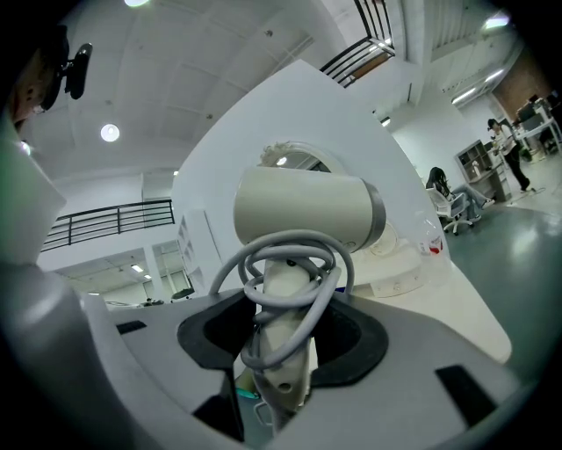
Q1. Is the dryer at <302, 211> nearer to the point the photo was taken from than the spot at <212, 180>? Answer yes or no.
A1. Yes.

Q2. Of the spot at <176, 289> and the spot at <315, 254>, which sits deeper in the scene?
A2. The spot at <176, 289>.

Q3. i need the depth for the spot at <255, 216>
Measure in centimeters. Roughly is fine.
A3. Around 9 centimeters.

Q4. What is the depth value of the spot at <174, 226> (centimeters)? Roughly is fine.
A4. Around 289 centimeters.

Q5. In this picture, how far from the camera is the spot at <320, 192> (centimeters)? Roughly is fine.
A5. Around 9 centimeters.

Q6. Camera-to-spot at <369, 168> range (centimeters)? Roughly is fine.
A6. Around 43 centimeters.

